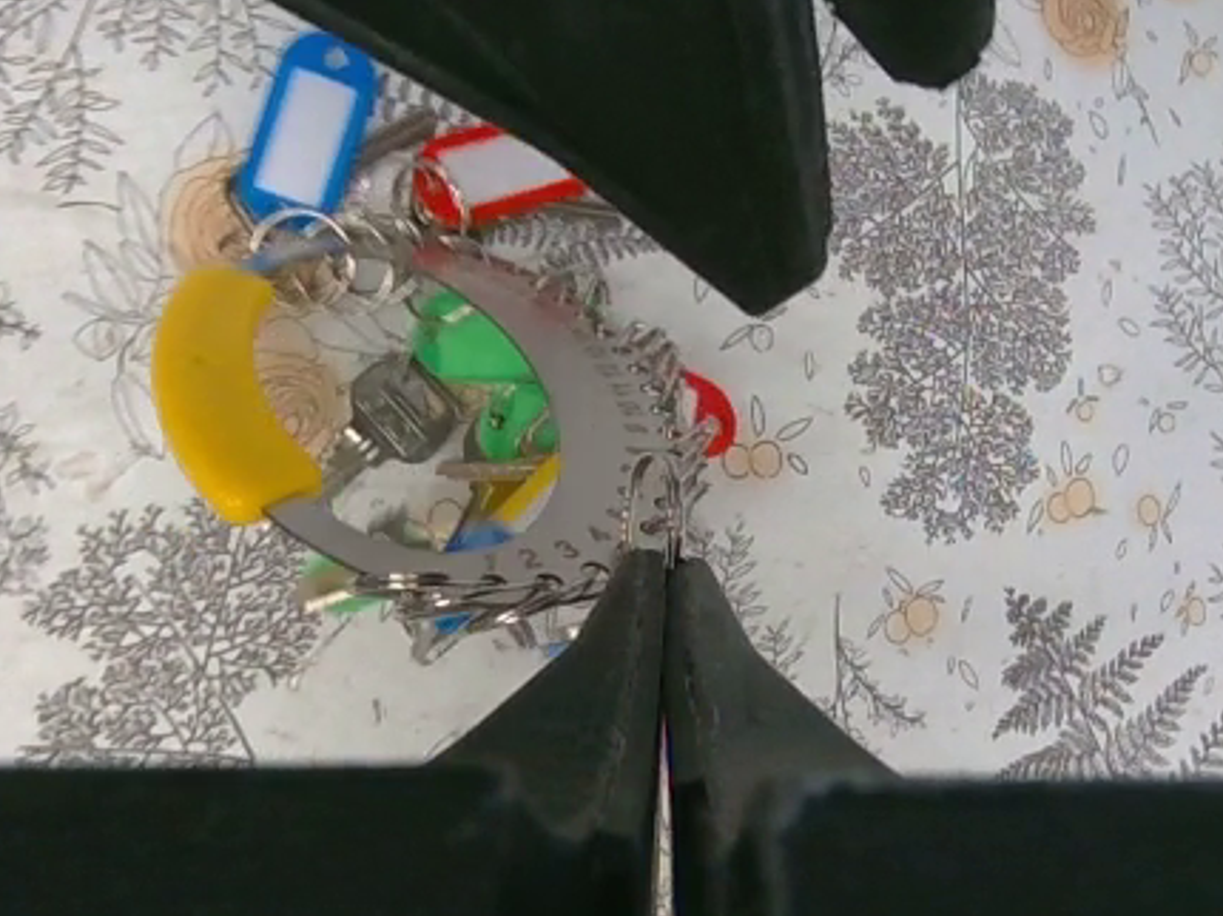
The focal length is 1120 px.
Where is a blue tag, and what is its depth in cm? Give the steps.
Position in the image: (317, 109)
Opposite edges: (262, 116), (355, 152)
Apparent span = √((355 - 262)² + (152 - 116)²) = 100 px
Physical span ≈ 2.1 cm
Depth = focal length · physical span / apparent span = 1120 · 2.1 / 100 = 23.5 cm
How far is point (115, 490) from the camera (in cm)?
24.3
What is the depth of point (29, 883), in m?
0.032
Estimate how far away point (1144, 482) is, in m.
0.320
